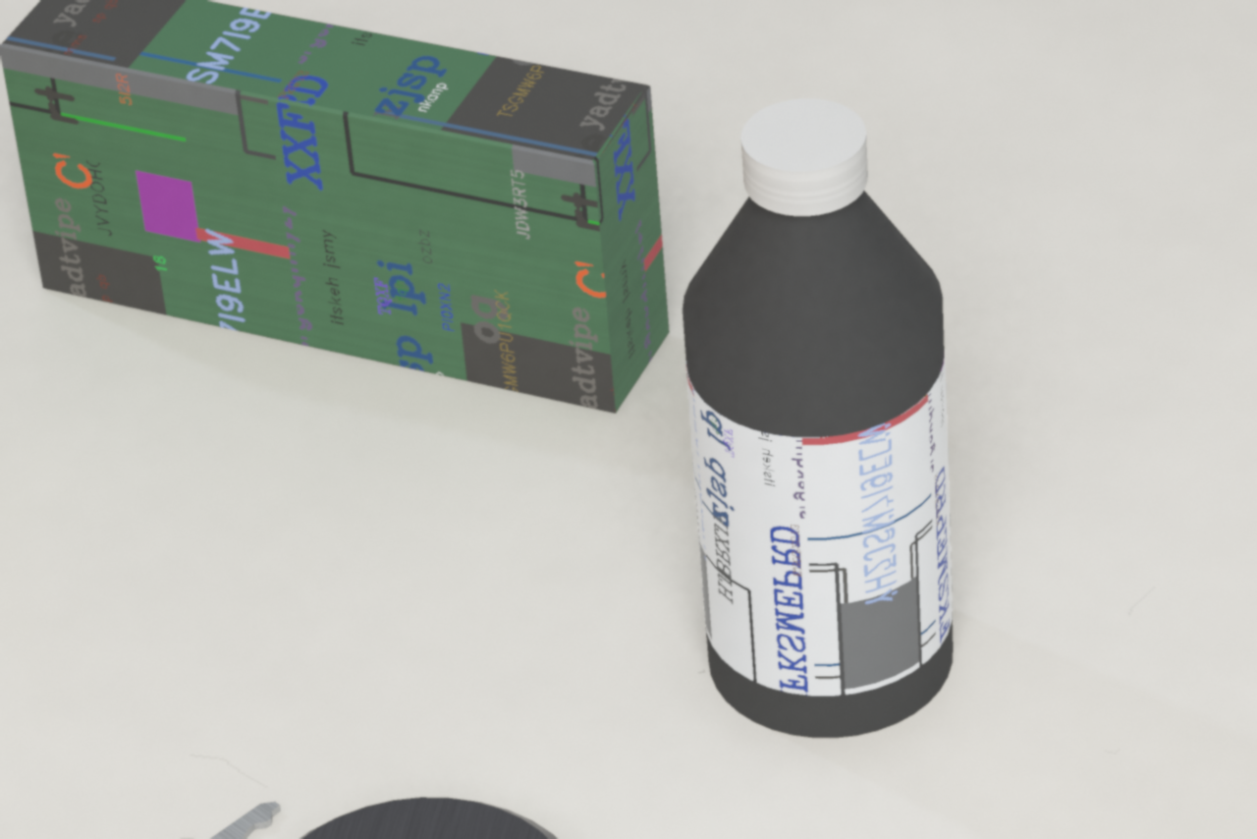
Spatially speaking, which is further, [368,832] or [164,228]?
[164,228]

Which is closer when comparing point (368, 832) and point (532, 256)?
point (368, 832)

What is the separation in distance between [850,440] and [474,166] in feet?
0.589

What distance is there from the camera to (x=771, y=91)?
1420mm

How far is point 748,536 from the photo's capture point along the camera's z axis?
3.804ft

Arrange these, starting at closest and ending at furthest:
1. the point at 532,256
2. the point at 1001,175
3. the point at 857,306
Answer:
the point at 857,306 → the point at 532,256 → the point at 1001,175

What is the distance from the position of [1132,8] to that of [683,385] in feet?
0.738

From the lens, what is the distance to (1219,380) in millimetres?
1297

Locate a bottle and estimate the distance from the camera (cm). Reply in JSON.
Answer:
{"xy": [819, 441], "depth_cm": 113.2}

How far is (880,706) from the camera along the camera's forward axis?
1.190 m

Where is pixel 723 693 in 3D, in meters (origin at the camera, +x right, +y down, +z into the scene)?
(0.025, 0.071, 1.207)

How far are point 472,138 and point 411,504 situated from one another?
4.03 inches

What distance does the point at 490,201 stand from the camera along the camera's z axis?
1272 millimetres

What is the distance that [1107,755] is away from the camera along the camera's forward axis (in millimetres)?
1183

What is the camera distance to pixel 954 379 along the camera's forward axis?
1.305 metres

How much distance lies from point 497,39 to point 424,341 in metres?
0.168

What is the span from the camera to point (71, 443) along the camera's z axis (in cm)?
130.9

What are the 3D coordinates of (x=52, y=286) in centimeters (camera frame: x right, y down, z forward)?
(-16.8, -3.9, 136.3)
